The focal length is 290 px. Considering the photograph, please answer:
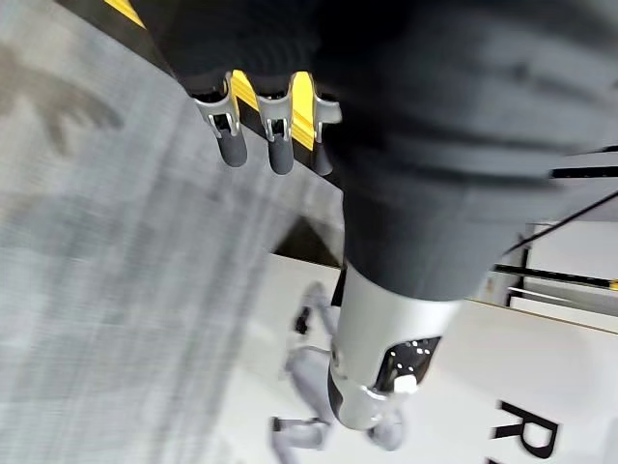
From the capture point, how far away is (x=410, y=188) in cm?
6.4

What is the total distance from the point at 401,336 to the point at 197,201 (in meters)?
0.62

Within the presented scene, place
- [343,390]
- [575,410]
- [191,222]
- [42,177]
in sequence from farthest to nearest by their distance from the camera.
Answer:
[191,222]
[42,177]
[575,410]
[343,390]

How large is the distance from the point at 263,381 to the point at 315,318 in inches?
7.95

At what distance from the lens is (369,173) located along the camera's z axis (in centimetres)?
6.6

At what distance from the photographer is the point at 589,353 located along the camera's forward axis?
323mm

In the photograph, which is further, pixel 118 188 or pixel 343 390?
pixel 118 188

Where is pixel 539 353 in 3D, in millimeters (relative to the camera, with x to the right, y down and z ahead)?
(267, 138, 352)

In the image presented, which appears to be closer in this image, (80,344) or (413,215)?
(413,215)

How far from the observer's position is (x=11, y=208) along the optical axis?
16.44 inches

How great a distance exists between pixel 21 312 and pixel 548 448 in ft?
2.37

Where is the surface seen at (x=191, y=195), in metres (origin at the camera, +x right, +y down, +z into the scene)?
(-0.267, -0.092, 0.614)

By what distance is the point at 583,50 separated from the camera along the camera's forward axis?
1.71 inches

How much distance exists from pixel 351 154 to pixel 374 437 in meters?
0.51

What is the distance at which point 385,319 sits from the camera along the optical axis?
0.274ft

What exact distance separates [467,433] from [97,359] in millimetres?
600

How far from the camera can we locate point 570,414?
31.7 cm

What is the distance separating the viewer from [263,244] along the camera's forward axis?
73.6cm

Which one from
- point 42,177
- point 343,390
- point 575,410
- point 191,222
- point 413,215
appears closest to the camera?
point 413,215

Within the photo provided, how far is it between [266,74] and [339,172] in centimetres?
3.0

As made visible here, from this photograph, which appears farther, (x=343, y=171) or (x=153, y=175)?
(x=153, y=175)

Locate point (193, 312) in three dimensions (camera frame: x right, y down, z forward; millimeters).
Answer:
(-271, 159, 631)

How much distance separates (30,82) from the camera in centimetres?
43.1
